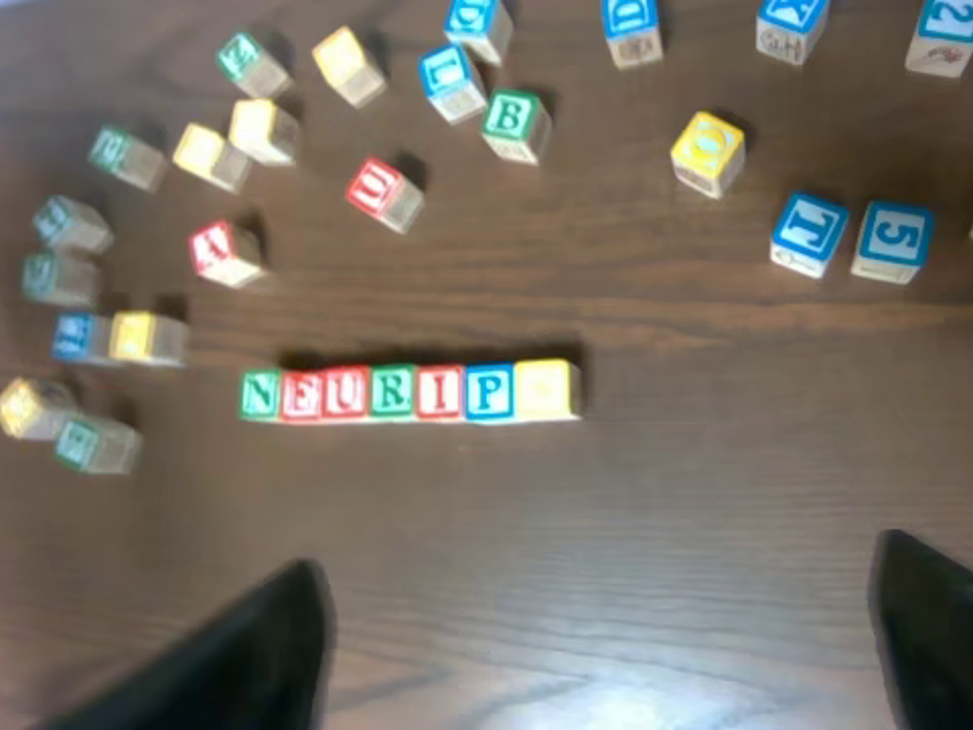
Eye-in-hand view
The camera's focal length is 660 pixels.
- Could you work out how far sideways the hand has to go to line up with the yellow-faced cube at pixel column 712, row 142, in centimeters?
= 6.9 to the right
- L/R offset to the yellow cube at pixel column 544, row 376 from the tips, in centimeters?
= 2.2 to the left
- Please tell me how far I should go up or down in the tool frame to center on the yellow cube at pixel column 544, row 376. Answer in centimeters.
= 8.4 down
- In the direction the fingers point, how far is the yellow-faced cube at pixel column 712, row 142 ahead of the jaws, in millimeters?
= 300
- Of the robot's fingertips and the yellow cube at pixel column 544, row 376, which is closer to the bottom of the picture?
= the robot's fingertips
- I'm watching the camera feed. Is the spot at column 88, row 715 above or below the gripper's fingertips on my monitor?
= below
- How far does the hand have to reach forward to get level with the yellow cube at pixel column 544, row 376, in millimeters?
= 249
